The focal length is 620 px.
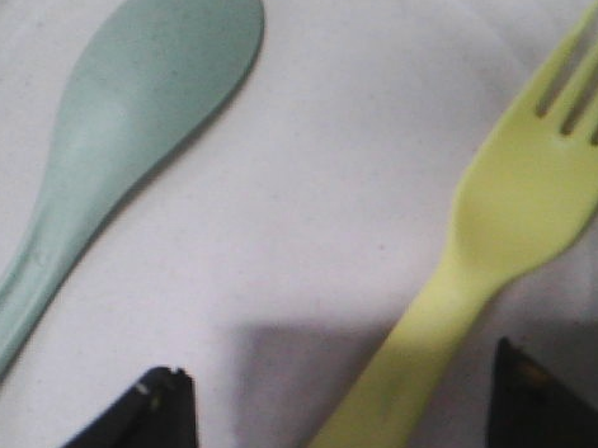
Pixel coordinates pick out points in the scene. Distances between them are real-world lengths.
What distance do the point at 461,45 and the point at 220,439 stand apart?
0.347 ft

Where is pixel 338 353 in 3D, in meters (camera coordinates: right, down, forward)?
(0.009, 0.029, 0.140)

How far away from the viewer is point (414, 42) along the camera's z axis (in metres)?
0.142

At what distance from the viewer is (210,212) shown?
0.155 m

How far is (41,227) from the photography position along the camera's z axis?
0.162 metres

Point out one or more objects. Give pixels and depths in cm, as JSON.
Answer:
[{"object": "pale-yellow fork", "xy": [495, 240], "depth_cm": 12.6}, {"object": "grey-green spoon", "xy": [116, 152], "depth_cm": 15.2}]

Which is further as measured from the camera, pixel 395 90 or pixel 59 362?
pixel 59 362

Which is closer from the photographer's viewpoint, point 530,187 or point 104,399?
point 530,187

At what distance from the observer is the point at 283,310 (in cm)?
14.6

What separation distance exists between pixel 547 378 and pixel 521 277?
0.109ft

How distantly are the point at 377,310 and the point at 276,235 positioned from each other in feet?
0.098

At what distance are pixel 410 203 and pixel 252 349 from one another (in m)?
0.050

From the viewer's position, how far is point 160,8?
0.488 feet

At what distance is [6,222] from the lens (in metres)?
0.172

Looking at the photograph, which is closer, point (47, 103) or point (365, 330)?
point (365, 330)

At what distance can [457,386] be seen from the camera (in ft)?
0.427

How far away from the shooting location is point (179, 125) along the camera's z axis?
15.0 centimetres

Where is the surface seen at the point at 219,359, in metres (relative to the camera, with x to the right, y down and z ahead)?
(-0.019, 0.032, 0.150)
